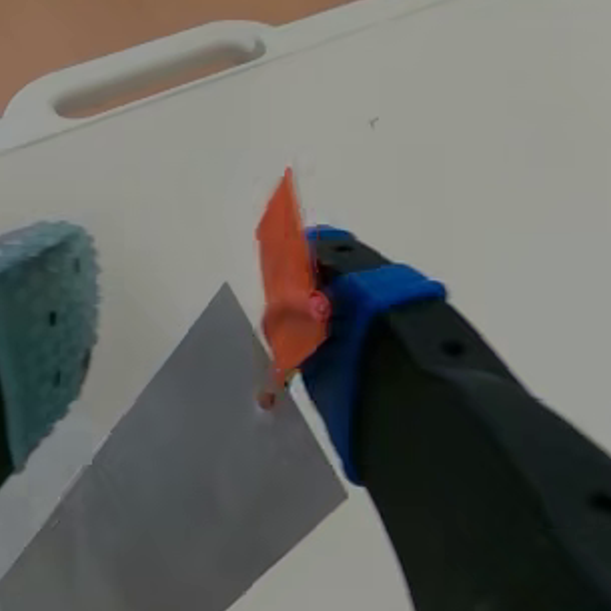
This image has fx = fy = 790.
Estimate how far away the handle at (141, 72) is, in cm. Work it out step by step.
Real size: about 12.6 cm
Endpoints: (5, 115), (268, 33)
Apparent size = sqrt((268 - 5)^2 + (115 - 33)^2) = 275 px
Distance = focal length * real size / apparent size = 790 * 12.6 / 275 = 36.2 cm
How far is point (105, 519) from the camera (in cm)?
16.7
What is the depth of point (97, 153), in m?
0.320
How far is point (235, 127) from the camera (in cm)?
33.6
